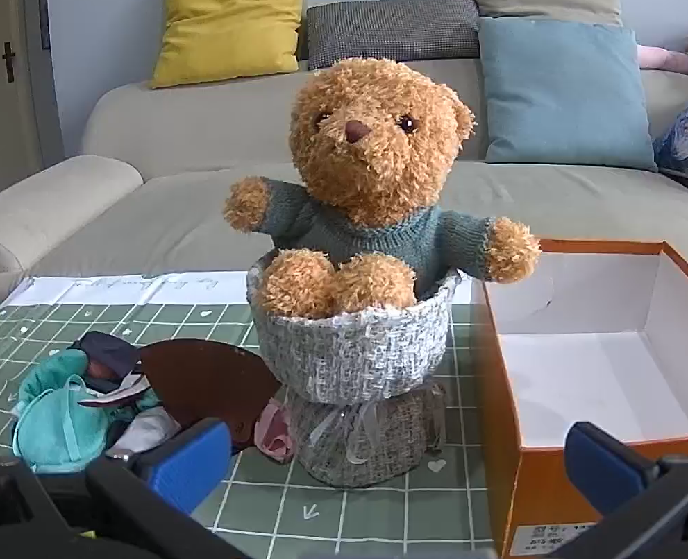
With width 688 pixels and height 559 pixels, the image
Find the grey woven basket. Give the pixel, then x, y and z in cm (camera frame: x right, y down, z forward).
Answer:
[356,362], at (0.7, 4.9, 30.5)

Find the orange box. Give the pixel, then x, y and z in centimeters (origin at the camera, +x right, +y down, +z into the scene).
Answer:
(651,390), at (29.3, 10.5, 42.8)

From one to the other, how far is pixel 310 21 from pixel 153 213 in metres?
0.731

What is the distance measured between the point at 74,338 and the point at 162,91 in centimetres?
100.4

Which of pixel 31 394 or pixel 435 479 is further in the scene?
pixel 31 394

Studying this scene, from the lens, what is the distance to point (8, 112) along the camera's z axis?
2.464m

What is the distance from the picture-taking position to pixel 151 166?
1.404m

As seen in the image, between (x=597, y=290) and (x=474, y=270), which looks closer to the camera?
(x=474, y=270)

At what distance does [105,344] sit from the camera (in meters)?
0.493

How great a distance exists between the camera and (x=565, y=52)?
3.696 feet

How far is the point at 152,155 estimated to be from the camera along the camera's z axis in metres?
1.399

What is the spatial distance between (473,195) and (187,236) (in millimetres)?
523

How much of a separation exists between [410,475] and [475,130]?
1060 millimetres

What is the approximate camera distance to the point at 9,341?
2.000ft

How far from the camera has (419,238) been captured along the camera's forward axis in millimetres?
333

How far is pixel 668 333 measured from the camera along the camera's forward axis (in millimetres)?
452

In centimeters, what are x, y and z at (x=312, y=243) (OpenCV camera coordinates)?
(-2.1, -2.5, 35.0)

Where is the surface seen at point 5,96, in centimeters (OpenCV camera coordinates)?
(-199.1, -106.7, 241.3)

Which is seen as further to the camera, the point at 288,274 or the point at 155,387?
the point at 155,387
